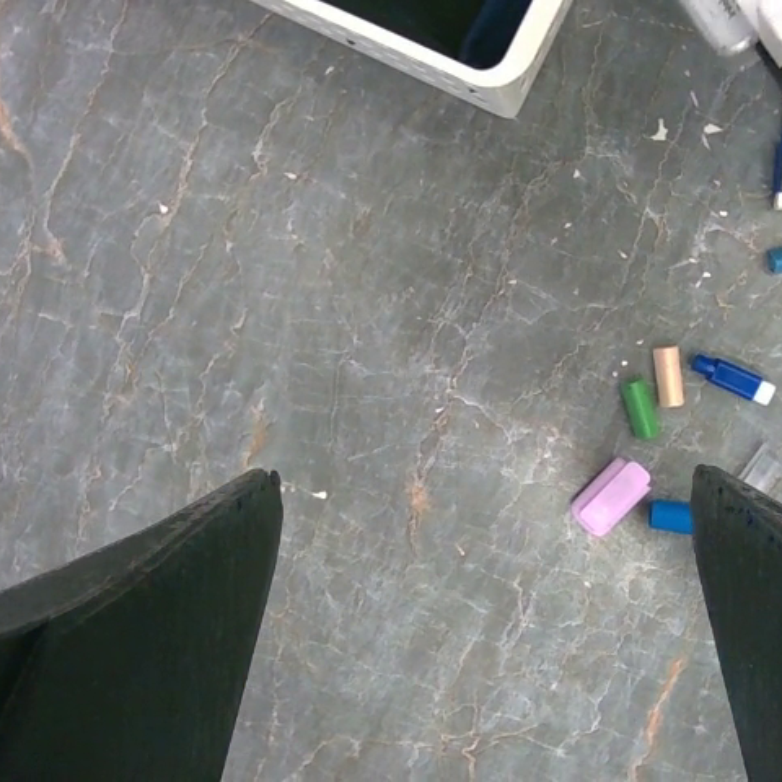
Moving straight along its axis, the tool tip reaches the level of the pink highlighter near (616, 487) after 0.11 meters.
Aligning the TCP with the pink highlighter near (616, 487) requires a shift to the right.
